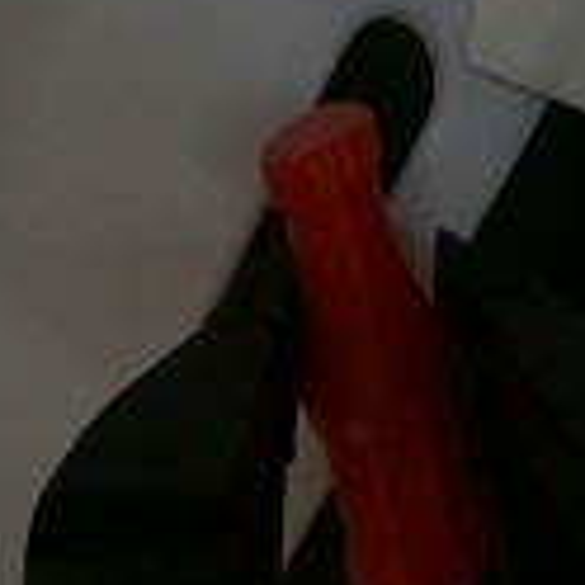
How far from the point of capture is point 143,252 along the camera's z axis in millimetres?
159

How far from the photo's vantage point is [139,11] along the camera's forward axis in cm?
14.5

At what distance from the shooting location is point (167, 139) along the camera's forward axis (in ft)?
0.497

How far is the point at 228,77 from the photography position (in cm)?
14.7

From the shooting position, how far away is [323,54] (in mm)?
145

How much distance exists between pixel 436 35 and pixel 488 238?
3.4 centimetres

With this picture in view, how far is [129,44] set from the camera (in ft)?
0.481

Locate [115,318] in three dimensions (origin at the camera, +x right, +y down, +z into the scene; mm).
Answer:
(-38, 4, 163)

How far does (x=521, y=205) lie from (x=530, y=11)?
30 mm

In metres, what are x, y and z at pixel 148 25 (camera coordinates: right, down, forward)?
(-0.028, -0.040, 0.145)

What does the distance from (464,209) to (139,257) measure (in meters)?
0.069

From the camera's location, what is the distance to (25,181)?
0.156 meters

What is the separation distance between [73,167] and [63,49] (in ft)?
0.060

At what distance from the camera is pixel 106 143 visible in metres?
0.153

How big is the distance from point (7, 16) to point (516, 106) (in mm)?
103

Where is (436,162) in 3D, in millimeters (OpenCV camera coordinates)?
(30, -20, 150)

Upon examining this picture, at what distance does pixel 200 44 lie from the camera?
14.6 cm
